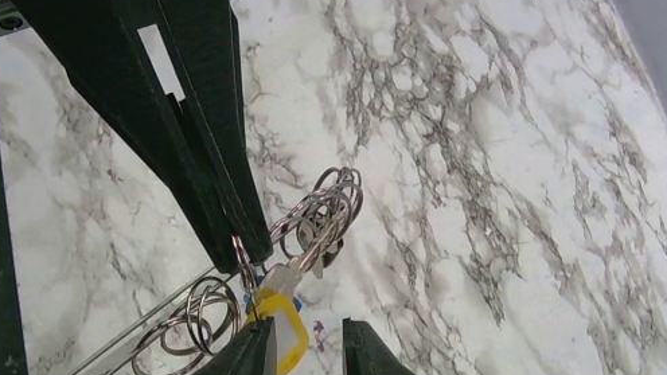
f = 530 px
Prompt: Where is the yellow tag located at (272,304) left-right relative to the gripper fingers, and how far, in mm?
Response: 11 millimetres left

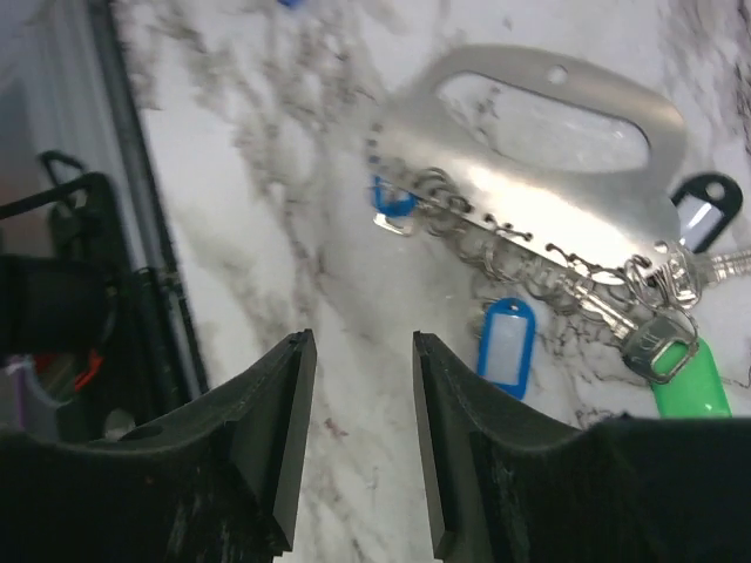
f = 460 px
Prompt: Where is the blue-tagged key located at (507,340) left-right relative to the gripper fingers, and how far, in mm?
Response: 62 millimetres right

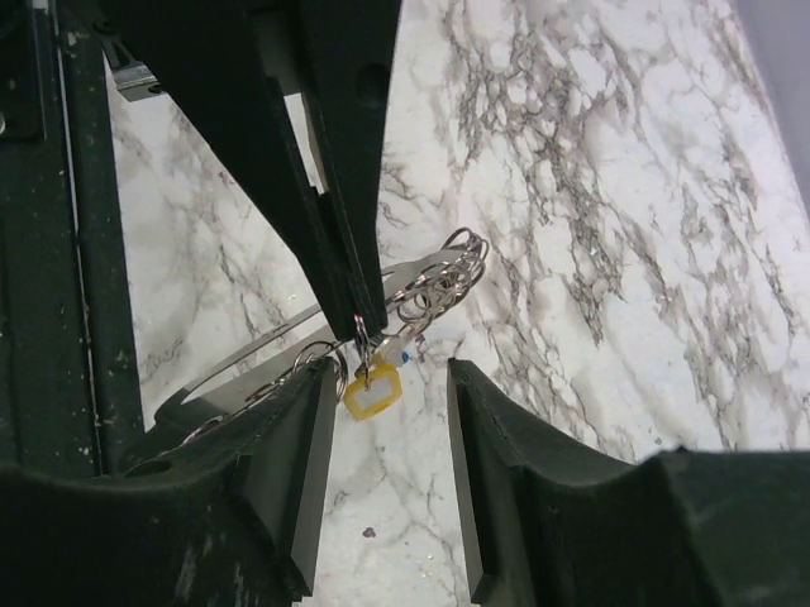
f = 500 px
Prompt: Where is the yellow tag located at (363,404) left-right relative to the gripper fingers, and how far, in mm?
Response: 11 millimetres left

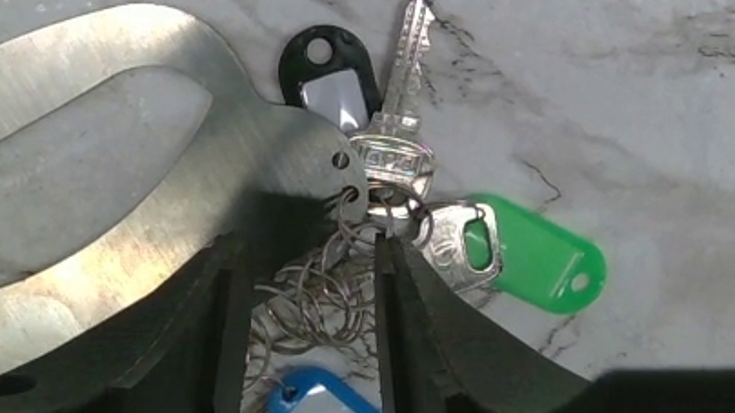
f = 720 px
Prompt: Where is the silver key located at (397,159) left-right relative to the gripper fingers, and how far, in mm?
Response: 20 millimetres right

